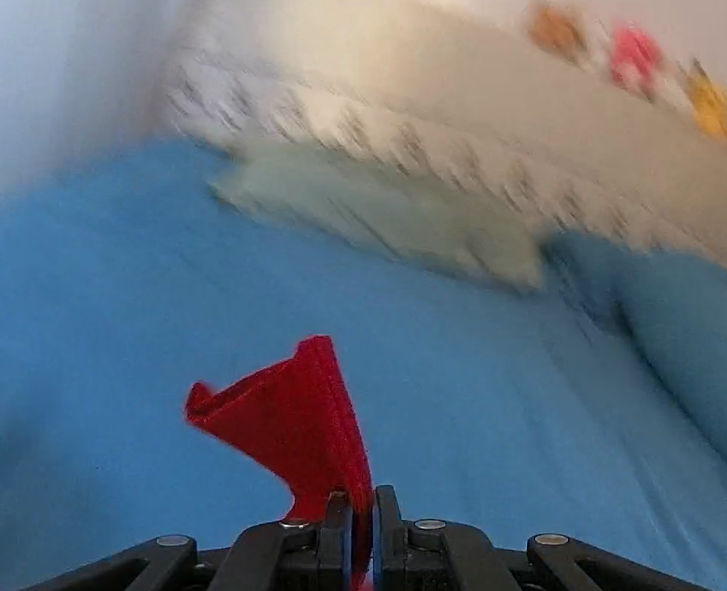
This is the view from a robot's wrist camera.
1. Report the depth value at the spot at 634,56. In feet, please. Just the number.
4.6
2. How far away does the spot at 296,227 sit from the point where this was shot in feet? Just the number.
3.4
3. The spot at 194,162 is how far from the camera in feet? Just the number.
4.0
